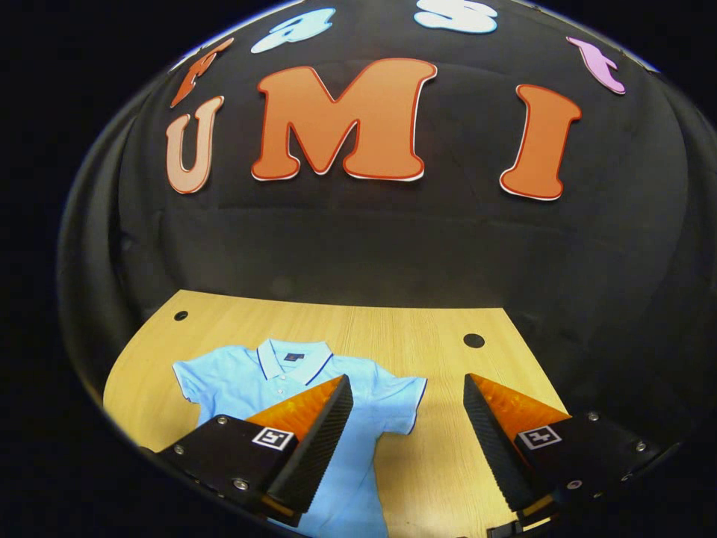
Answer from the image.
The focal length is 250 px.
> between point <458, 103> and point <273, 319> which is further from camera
Ranking point <458, 103> and point <273, 319> by depth, the farther comes out as point <273, 319>.
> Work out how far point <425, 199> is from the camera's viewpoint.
From where the picture was taken, point <425, 199> is about 0.426 m away.
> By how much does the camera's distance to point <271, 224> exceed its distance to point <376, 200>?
Along the viewing axis, point <271, 224> lies beyond point <376, 200> by 0.070 m.
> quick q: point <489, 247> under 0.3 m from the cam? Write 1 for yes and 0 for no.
0
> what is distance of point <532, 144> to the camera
Point <532, 144> appears at a camera distance of 0.306 m.
